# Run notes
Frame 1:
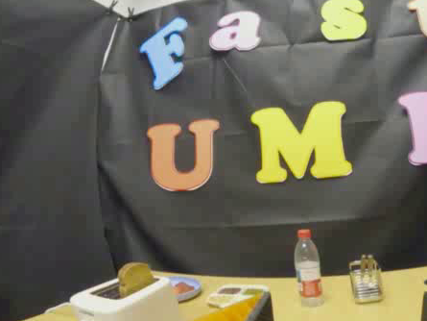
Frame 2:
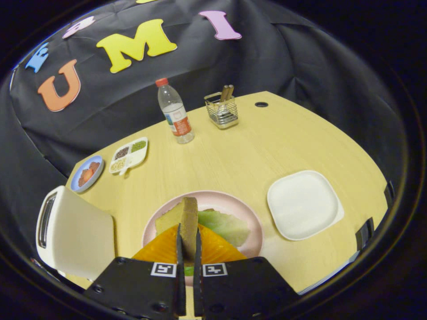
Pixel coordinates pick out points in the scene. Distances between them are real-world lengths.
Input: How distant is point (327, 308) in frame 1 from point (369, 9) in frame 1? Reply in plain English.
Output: Just about 1.313 meters.
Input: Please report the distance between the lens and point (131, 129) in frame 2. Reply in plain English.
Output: 0.696 meters.
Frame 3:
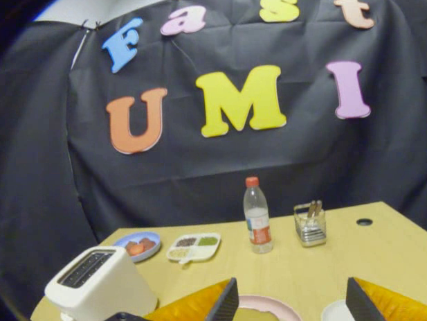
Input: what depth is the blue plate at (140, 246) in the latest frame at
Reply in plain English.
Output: It's roughly 0.683 meters from the lens.
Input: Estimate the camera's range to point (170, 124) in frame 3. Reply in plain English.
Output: Somewhere near 1.000 meters.
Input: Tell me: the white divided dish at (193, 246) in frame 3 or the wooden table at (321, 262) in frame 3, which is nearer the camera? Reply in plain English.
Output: The wooden table is closer.
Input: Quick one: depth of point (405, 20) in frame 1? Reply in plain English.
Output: Depth: 0.989 meters.
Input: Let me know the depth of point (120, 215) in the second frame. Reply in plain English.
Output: Maybe 0.274 meters.
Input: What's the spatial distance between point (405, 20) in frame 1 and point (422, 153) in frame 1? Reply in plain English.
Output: Looks like 0.672 meters.
